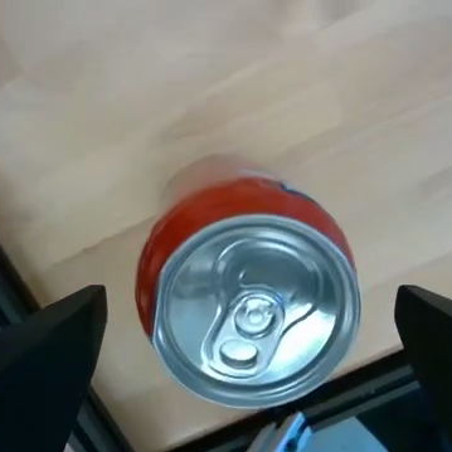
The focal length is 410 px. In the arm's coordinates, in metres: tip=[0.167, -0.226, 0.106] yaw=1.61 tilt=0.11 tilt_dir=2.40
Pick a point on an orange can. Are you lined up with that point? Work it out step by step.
Orange can: pixel (244, 316)
Spot straight below the gripper: (247, 302)
Error right in the picture ≈ -0.001 m
Error up in the picture ≈ -0.001 m
Picture right, in the arm's axes = (cos(yaw), sin(yaw)) = (cos(1.61), sin(1.61)) = (-0.039, 0.999)
Picture up, in the arm's axes = (-sin(yaw), cos(yaw)) = (-0.999, -0.039)
Move = error right · picture right + error up · picture up = -0.001 · (-0.039, 0.999) + (-0.001) · (-0.999, -0.039) = (0.001, -0.001) m
Target = tip + move = (0.167, -0.226) + (0.001, -0.001) = (0.168, -0.227) m
Length of the move = √(0.001² + (-0.001)²) = 0.001 m
Lined up (within 0.02 m)? 0.001 < 0.02, so yes
